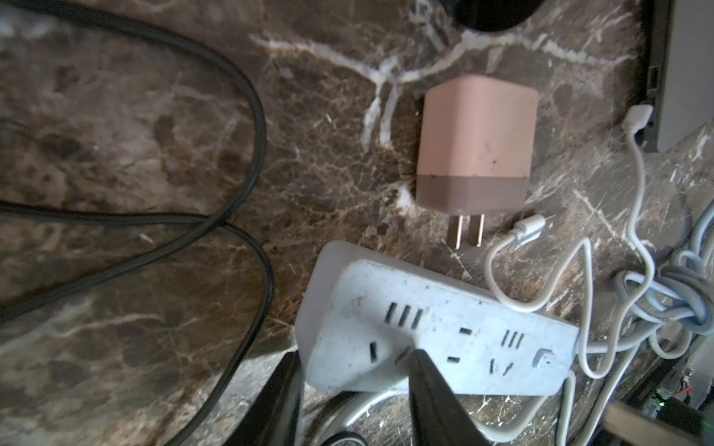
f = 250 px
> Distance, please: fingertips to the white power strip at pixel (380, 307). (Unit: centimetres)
about 2.8 cm
